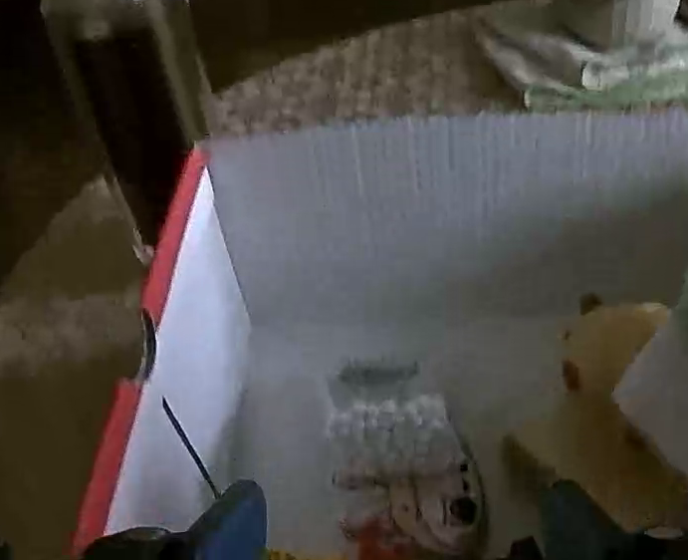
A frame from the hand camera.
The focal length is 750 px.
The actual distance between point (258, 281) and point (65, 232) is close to 17.1 centimetres.
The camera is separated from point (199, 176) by 28.7 centimetres.
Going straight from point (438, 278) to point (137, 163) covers 15.6 centimetres.
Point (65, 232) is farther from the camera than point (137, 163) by 8.5 centimetres.
